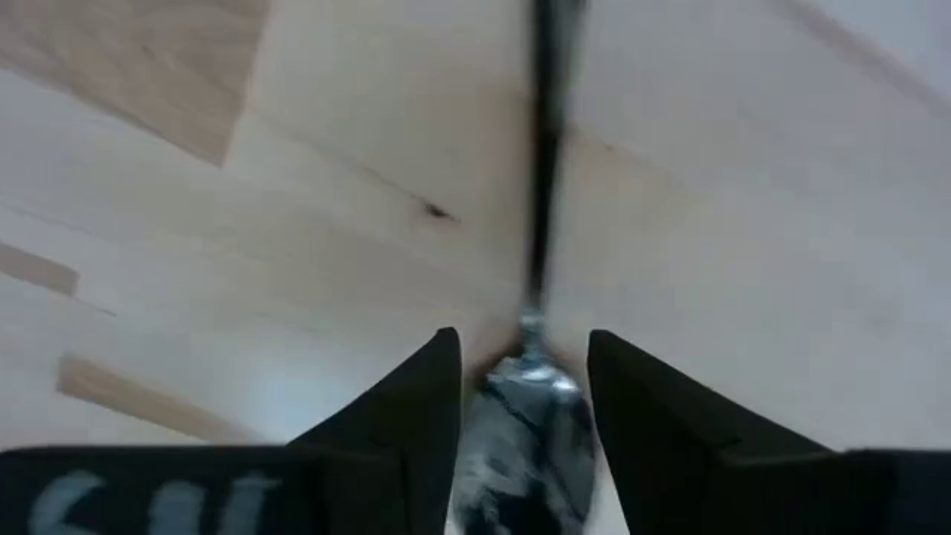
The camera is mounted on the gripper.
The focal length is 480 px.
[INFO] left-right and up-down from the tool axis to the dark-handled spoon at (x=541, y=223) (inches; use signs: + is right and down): [0.2, -1.0]
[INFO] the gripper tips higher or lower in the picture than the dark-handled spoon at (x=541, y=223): lower
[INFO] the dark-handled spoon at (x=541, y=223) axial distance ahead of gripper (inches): 0.7
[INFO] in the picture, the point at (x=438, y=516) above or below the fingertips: below
